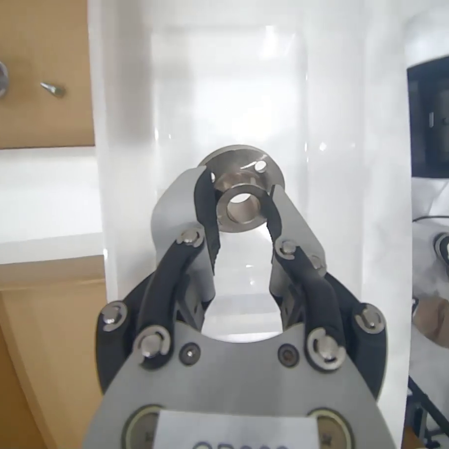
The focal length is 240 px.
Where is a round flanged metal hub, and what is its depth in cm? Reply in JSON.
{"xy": [243, 171], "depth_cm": 13.8}
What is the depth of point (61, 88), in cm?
25.8
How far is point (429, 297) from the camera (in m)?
0.88
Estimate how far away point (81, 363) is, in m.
0.27
